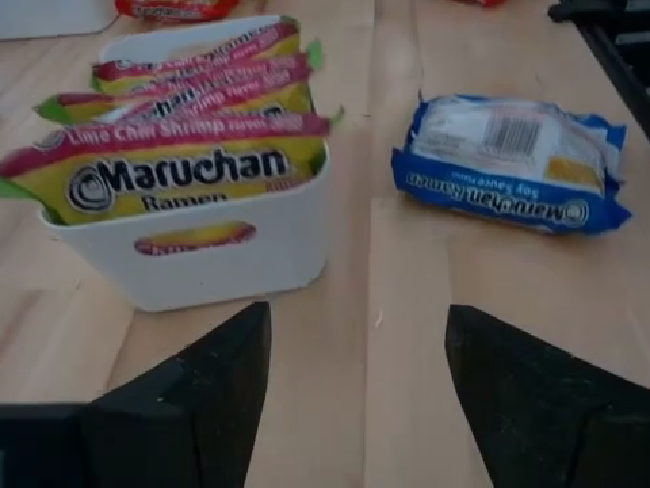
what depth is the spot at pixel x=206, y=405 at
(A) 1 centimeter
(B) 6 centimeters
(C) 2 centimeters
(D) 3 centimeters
(B) 6 centimeters
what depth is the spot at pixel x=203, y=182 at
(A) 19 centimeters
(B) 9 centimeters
(A) 19 centimeters
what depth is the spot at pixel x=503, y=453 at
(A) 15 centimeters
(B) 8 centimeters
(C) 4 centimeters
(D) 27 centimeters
(B) 8 centimeters
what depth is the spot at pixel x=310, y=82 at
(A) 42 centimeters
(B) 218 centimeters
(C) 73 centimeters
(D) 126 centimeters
(A) 42 centimeters
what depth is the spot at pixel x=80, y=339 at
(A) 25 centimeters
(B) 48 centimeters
(A) 25 centimeters
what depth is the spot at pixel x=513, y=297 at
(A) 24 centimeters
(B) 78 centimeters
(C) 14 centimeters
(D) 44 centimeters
(A) 24 centimeters
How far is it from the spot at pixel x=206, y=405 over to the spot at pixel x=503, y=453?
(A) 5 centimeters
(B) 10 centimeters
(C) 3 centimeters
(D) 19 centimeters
(A) 5 centimeters
